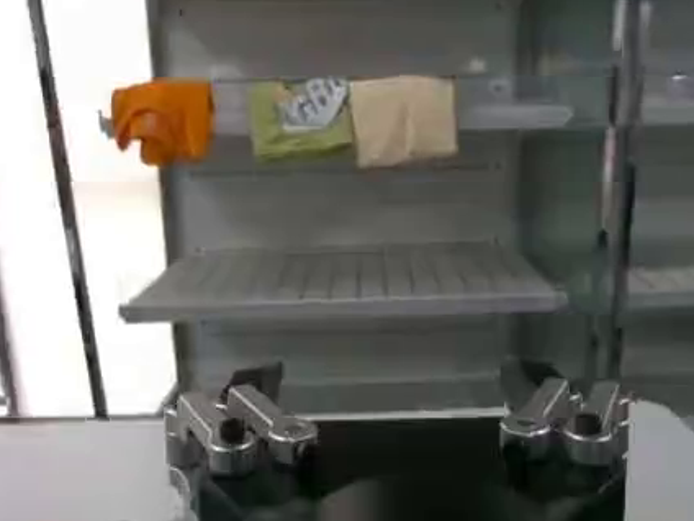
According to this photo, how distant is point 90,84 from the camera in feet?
5.246

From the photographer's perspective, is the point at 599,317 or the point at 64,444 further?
the point at 599,317

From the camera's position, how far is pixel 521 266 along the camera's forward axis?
1256 millimetres

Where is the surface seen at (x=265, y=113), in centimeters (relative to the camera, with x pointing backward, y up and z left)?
(-101.3, 27.1, 14.8)

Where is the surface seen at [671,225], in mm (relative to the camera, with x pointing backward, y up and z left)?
(-1404, 95, -877)

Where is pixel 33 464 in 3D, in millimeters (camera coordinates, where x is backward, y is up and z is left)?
(-505, -184, 283)

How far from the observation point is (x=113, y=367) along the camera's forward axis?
71.69 inches

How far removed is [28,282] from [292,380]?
94.6 centimetres

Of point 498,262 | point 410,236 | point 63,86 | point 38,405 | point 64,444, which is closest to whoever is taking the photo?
point 64,444

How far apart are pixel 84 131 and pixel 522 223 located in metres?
1.286

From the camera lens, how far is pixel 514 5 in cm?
130.4

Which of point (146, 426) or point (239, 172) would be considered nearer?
point (146, 426)

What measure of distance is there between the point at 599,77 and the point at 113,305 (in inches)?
60.00

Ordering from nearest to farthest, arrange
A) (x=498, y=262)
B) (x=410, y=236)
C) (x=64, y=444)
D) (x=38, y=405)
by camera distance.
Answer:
1. (x=64, y=444)
2. (x=498, y=262)
3. (x=410, y=236)
4. (x=38, y=405)

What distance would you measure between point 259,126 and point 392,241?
0.555m

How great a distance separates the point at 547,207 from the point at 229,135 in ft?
2.283

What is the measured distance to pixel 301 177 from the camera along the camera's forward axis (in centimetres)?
141.1

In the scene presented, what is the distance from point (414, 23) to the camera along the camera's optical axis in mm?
1337

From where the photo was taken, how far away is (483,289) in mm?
1112

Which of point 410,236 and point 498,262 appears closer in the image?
point 498,262

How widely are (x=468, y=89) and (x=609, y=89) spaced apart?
1.708ft

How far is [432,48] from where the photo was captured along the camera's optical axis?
135.0cm

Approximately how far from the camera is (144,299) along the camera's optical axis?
1.150m
